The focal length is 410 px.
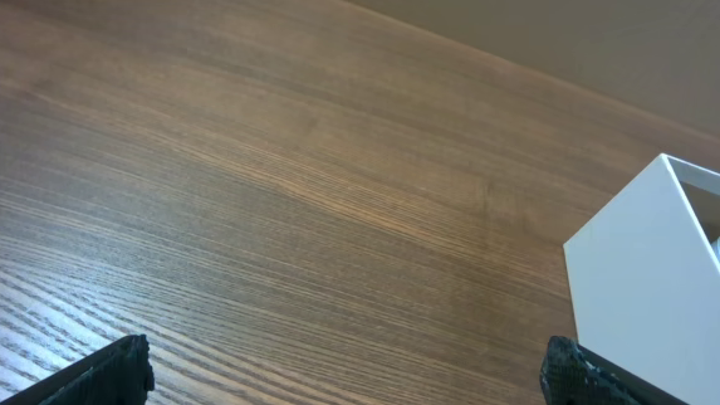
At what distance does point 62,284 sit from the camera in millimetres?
215

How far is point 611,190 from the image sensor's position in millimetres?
418

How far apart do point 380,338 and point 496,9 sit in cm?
47.0

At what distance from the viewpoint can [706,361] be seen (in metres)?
0.186

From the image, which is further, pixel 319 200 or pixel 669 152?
pixel 669 152

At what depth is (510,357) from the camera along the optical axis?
0.844ft

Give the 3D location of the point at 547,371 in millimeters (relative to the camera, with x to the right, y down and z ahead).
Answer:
(44, 40, 95)

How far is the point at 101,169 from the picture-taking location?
27.3 centimetres

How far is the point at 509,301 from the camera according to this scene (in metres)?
0.287

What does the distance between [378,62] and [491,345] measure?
0.336m

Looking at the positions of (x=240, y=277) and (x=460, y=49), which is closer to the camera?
(x=240, y=277)

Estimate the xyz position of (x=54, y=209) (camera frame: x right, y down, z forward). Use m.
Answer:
(-0.189, 0.004, 0.245)

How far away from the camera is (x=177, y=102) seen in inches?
13.35

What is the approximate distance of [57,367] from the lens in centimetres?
18.9

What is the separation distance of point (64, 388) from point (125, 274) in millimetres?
183

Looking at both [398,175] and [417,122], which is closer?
[398,175]

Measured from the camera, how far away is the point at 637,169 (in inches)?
18.04

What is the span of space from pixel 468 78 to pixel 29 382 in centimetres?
48.9

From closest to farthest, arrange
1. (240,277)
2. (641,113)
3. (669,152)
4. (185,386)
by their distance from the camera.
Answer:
(185,386) < (240,277) < (669,152) < (641,113)

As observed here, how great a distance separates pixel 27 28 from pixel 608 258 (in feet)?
1.673

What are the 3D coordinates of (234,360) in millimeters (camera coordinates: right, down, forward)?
(-67, 84, 213)

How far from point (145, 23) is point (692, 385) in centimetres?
50.4

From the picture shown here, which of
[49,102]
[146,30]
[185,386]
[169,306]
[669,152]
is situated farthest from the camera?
[669,152]
